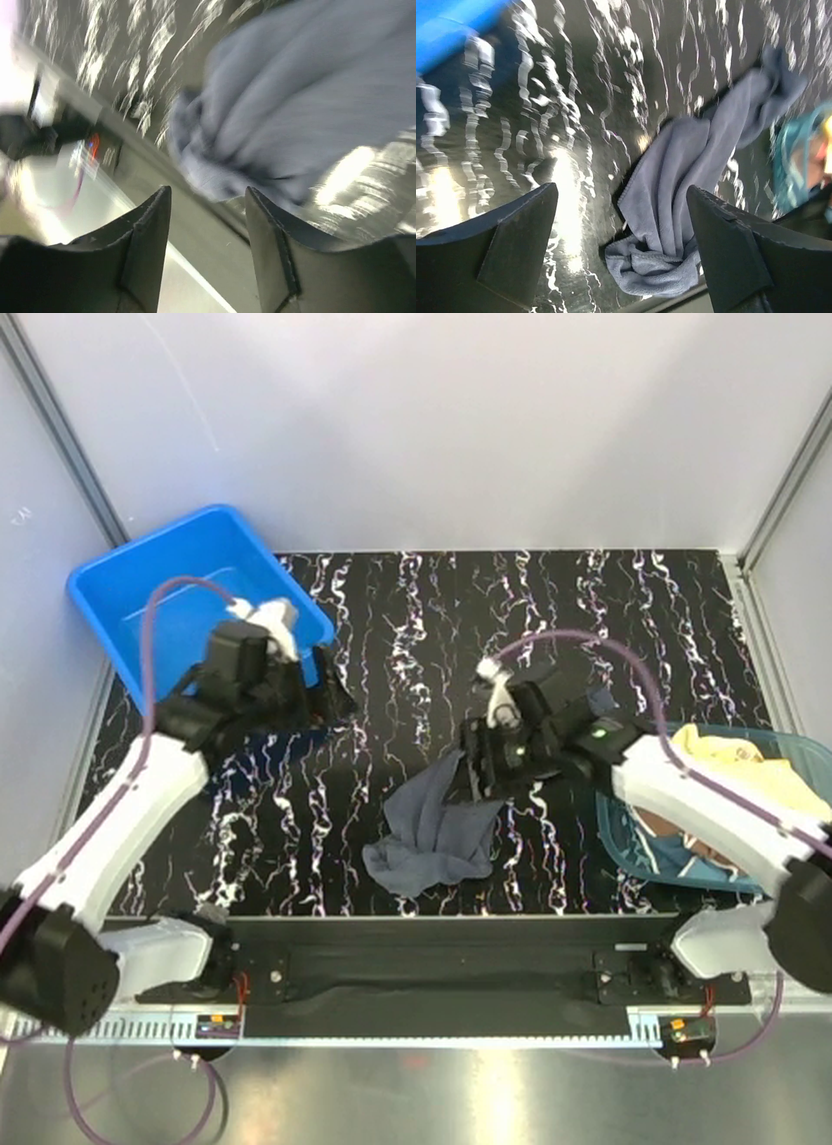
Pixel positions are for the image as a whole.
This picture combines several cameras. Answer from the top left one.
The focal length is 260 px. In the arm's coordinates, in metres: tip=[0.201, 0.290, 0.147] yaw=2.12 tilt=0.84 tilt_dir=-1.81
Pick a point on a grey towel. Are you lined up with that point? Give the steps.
Grey towel: pixel (305, 117)
Spot straight below the gripper: (295, 144)
Error right in the picture: about 0.008 m
Error up in the picture: about 0.027 m
Picture right, in the arm's axes = (cos(yaw), sin(yaw)) = (cos(2.12), sin(2.12)) = (-0.522, 0.853)
Picture up, in the arm's axes = (-sin(yaw), cos(yaw)) = (-0.853, -0.522)
Move = error right * picture right + error up * picture up = 0.008 * (-0.522, 0.853) + 0.027 * (-0.853, -0.522) = (-0.027, -0.007) m
New position = tip + move = (0.201, 0.290) + (-0.027, -0.007) = (0.174, 0.283) m
Distance to move = sqrt((-0.027)^2 + (-0.007)^2) = 0.028 m
Lined up (within 0.02 m)? 0.028 >= 0.02, so no
